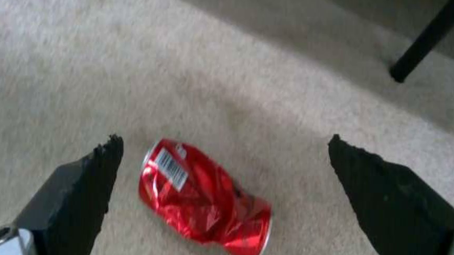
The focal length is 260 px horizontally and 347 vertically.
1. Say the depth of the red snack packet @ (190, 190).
245 mm
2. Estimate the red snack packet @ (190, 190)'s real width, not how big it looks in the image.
75 mm
